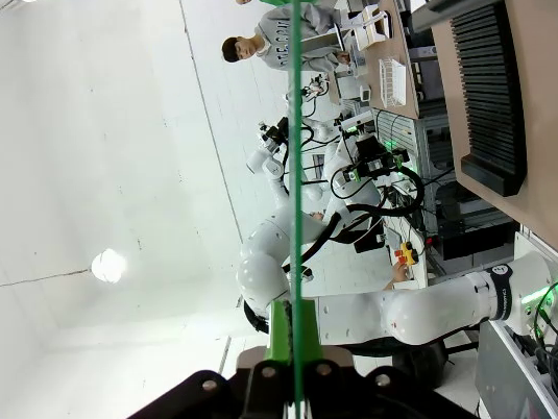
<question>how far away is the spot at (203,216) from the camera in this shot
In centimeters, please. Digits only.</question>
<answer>552.9</answer>
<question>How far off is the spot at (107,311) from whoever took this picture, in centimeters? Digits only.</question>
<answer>530.3</answer>
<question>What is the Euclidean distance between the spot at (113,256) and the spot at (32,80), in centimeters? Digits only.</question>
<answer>346.2</answer>
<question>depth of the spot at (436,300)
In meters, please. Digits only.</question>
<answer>0.701</answer>
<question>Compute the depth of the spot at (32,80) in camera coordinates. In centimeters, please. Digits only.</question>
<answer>466.2</answer>
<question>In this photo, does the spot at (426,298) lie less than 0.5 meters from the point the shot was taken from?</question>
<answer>Nope</answer>
